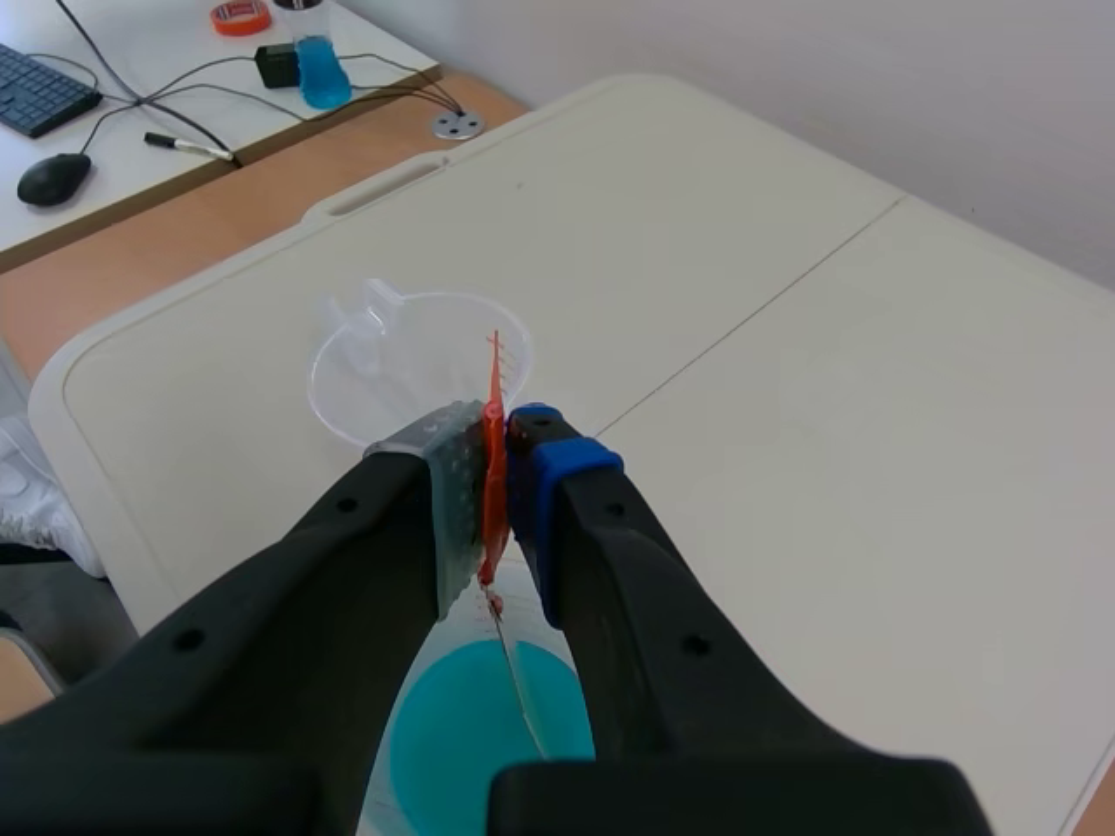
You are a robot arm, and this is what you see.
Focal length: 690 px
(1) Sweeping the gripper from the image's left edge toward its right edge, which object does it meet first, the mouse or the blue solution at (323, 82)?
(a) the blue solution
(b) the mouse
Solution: (b)
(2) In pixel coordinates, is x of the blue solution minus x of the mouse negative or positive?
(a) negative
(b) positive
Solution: (b)
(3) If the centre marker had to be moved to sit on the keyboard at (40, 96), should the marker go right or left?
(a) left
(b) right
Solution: (a)
